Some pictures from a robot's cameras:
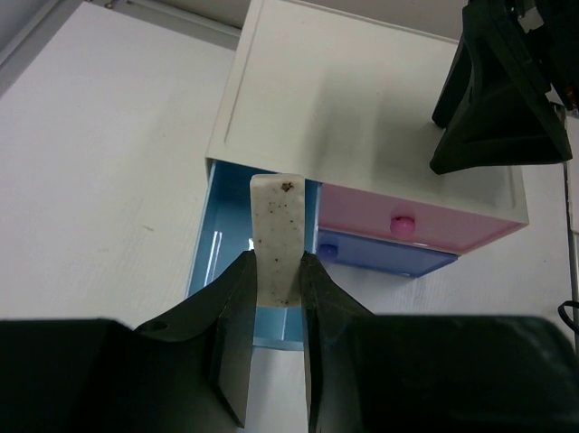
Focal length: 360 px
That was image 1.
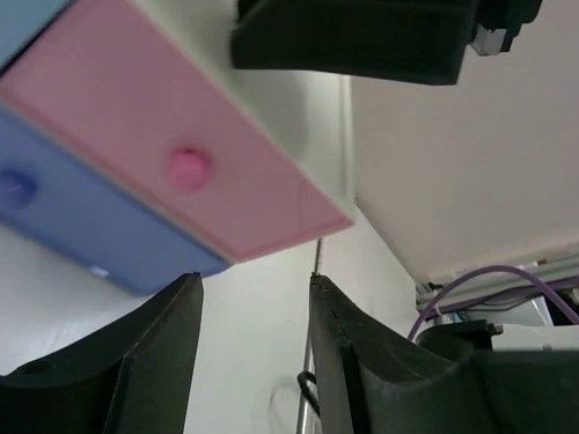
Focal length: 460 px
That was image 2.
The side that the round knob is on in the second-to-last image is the right.
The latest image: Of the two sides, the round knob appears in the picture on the left.
